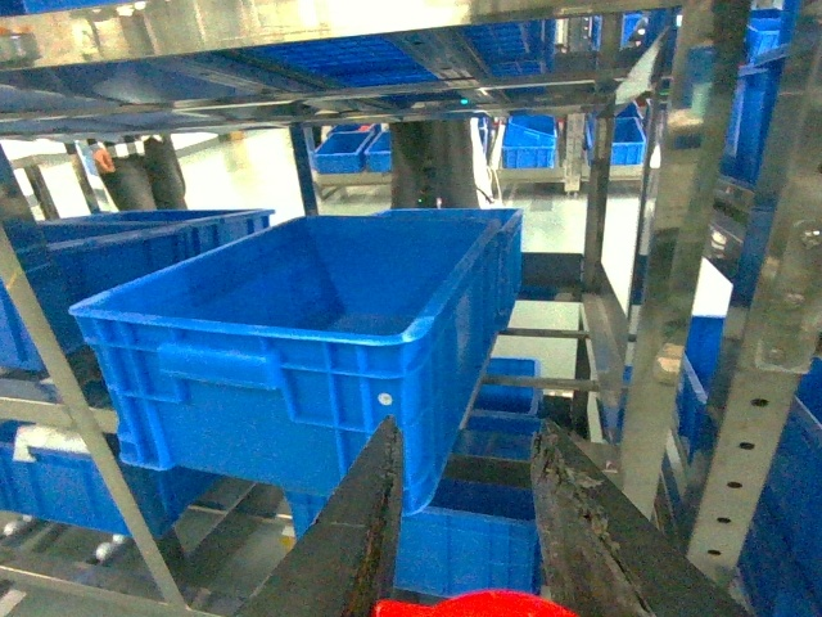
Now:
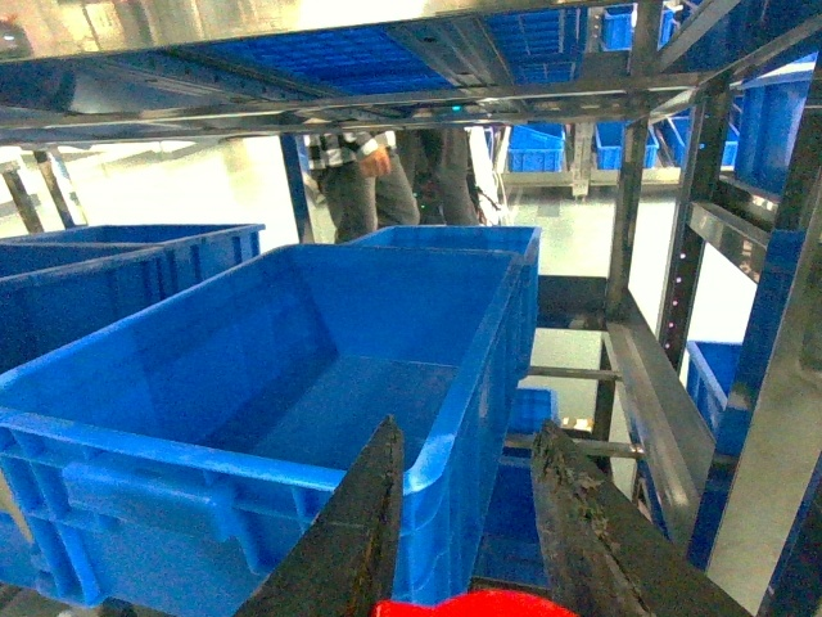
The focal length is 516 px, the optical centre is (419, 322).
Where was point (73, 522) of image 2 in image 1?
[158, 397]
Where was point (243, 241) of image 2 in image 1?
[256, 222]
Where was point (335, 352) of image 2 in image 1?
[342, 310]
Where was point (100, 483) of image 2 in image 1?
[185, 355]
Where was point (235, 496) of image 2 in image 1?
[281, 360]
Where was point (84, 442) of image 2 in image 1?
[172, 325]
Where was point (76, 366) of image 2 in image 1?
[147, 294]
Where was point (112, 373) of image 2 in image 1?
[171, 303]
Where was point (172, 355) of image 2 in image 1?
[214, 296]
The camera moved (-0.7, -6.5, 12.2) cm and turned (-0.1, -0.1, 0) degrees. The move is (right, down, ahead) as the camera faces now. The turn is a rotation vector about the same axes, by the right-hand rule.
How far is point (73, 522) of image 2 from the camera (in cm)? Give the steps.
Match in image 1: (158, 397)
Lens distortion: small
With the camera's turn undone = (158, 397) rotated by (0.1, 0.1, 0) degrees = (159, 396)
Shift in y = 396 − 522 = -126 px
Pixels from centre = 396 − 322 = 74 px
Depth = (focal length × move down − pixels from centre × move ahead) / shift = (516 × (-6.5) − 74 × 12.2) / (-126) = (-3354 − 902.8) / (-126) = -4256.8 / (-126) = 33.8 cm
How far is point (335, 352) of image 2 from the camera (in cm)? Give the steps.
Match in image 1: (342, 310)
Lens distortion: small
With the camera's turn undone = (342, 310) rotated by (0.1, 0.1, 0) degrees = (343, 309)
Shift in y = 309 − 352 = -43 px
Pixels from centre = 309 − 322 = -13 px
Depth = (focal length × move down − pixels from centre × move ahead) / shift = (516 × (-6.5) − (-13) × 12.2) / (-43) = (-3354 − (-158.6)) / (-43) = -3195.4 / (-43) = 74.3 cm
